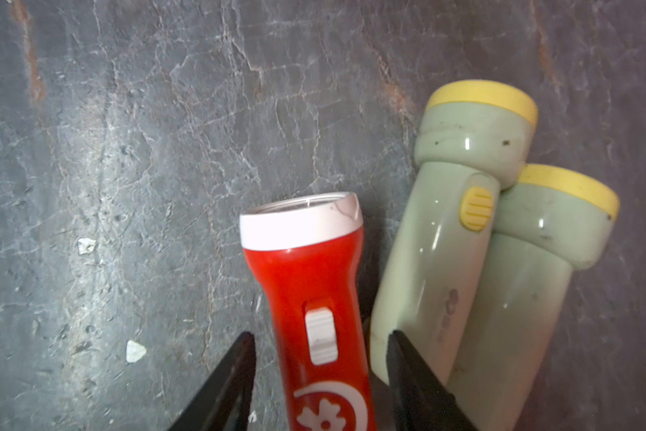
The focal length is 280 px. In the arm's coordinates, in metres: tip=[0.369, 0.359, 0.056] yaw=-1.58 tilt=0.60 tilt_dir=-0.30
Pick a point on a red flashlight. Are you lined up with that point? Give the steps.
Red flashlight: at (306, 281)
Spot straight below the gripper: (315, 345)
Error right in the image: about -0.004 m
Error up in the image: about 0.022 m
Image right, in the arm's axes = (cos(yaw), sin(yaw)) = (cos(-1.58), sin(-1.58)) = (-0.009, -1.000)
Image up, in the arm's axes = (-sin(yaw), cos(yaw)) = (1.000, -0.009)
Move = error right * image right + error up * image up = -0.004 * (-0.009, -1.000) + 0.022 * (1.000, -0.009) = (0.022, 0.004) m
New position = tip + move = (0.369, 0.359) + (0.022, 0.004) = (0.391, 0.363) m
Length of the move = sqrt(0.022^2 + 0.004^2) = 0.022 m
Lined up (within 0.02 m)? 0.022 >= 0.02, so no
